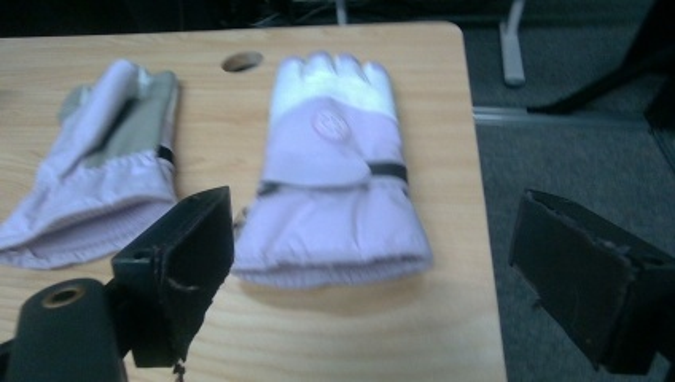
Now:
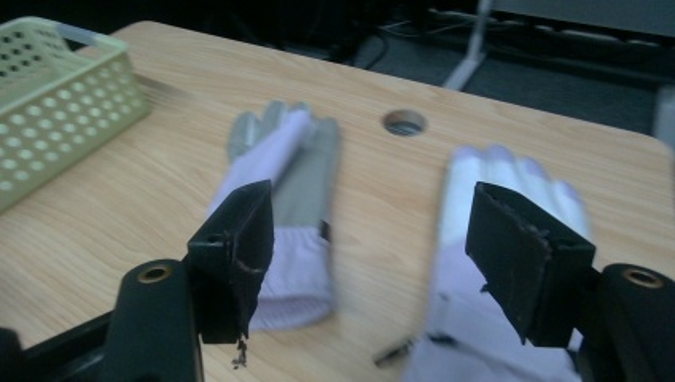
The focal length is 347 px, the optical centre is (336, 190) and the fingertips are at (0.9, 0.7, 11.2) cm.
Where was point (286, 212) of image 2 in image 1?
[122, 147]
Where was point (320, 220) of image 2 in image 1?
[157, 144]
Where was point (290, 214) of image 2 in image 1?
[125, 147]
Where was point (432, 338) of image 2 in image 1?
[260, 192]
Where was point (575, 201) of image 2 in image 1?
[381, 72]
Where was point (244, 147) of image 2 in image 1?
[74, 110]
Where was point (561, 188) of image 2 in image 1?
[368, 65]
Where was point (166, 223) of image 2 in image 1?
[1, 204]
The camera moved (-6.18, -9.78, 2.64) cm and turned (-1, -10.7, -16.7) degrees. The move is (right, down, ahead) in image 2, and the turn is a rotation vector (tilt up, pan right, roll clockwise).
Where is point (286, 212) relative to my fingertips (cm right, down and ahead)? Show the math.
Match in image 1: (122, 147)
Lens distortion: small
Corrected for the turn = (122, 147) rotated by (1, 10.7, 16.7) degrees = (221, 99)
Shift in y = 99 − 212 = -113 px
Pixels from centre = 99 − 190 = -91 px
Depth = (focal length × move down − pixels from centre × move ahead) ÷ shift = (347 × (-9.78) − (-91) × 2.64) ÷ (-113) = (-3393.66 − (-240.24)) ÷ (-113) = -3153.42 ÷ (-113) = 27.9 cm
Right of the camera = (x − centre x) × depth ÷ focal length = (286 − 336) × 27.9 ÷ 347 = -4.0 cm
Down from the camera = (y − centre y) × depth ÷ focal length = (212 − 190) × 27.9 ÷ 347 = 1.8 cm
Offset = (right, down, depth) − fingertips = (-4.0, 1.8, 27.9) − (0.9, 0.7, 11.2) = (-4.9, 1.1, 16.7) cm
Between the fingers? no
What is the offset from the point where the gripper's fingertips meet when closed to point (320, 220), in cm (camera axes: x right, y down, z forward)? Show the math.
Match in image 1: (157, 144)
Lens distortion: small
Corrected for the turn = (157, 144) rotated by (1, 10.7, 16.7) degrees = (251, 104)
Shift in y = 104 − 220 = -116 px
Pixels from centre = 104 − 190 = -86 px
Depth = (focal length × move down − pixels from centre × move ahead) ÷ shift = (347 × (-9.78) − (-86) × 2.64) ÷ (-116) = (-3393.66 − (-227.04)) ÷ (-116) = -3166.62 ÷ (-116) = 27.3 cm
Right of the camera = (x − centre x) × depth ÷ focal length = (320 − 336) × 27.3 ÷ 347 = -1.3 cm
Down from the camera = (y − centre y) × depth ÷ focal length = (220 − 190) × 27.3 ÷ 347 = 2.4 cm
Offset = (right, down, depth) − fingertips = (-1.3, 2.4, 27.3) − (0.9, 0.7, 11.2) = (-2.2, 1.7, 16.1) cm
Between the fingers? no
